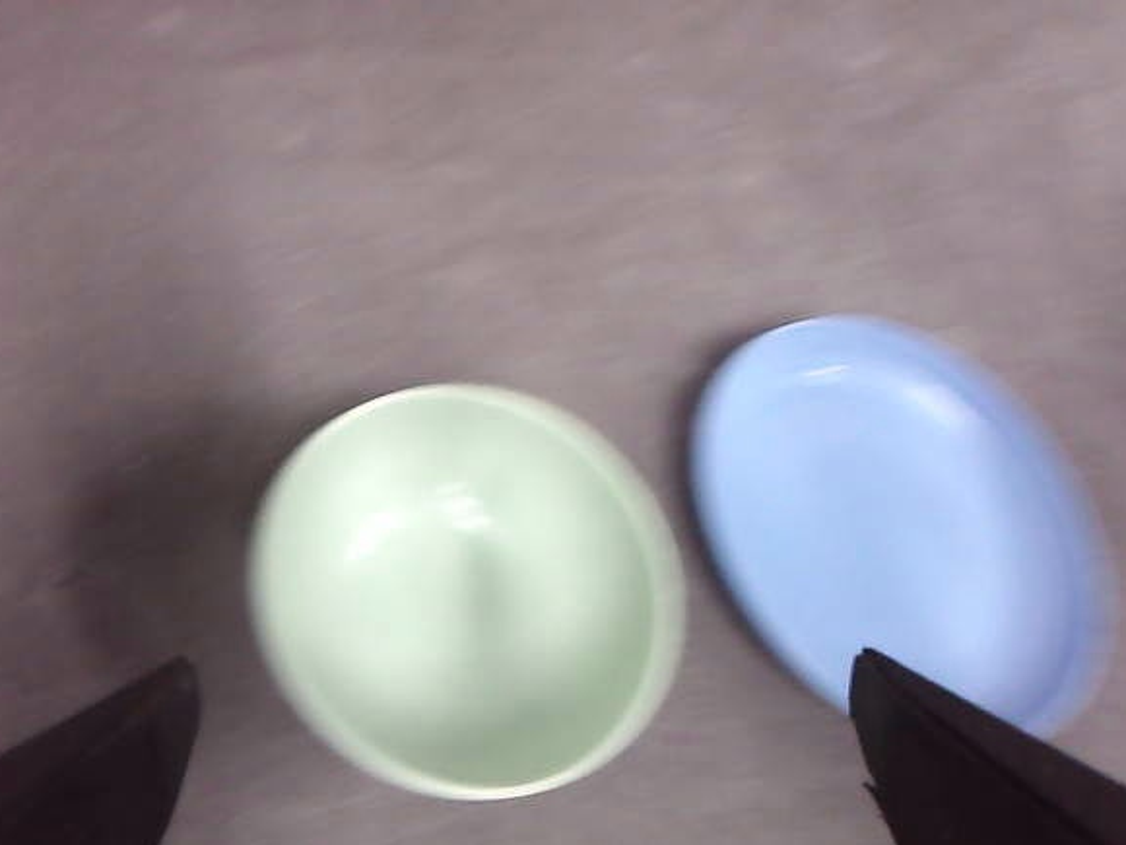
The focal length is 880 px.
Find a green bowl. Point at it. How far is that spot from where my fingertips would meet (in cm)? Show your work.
Where the fingertips would meet: pixel (536, 679), depth ~ 12.3 cm
Green bowl: pixel (466, 587), depth ~ 33.9 cm
Ahead = object depth - fingertip depth = 33.9 - 12.3 = 21.6 cm
Right of the fingertips ~ -2.5 cm
Down from the fingertips ~ 1.7 cm
Straight-line distance = sqrt(ahead**2 + right**2 + down**2) = sqrt(21.6**2 + (-2.5)**2 + 1.7**2) = 21.8 cm
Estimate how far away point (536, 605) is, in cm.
33.0
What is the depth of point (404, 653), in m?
0.320
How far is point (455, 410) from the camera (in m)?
0.313
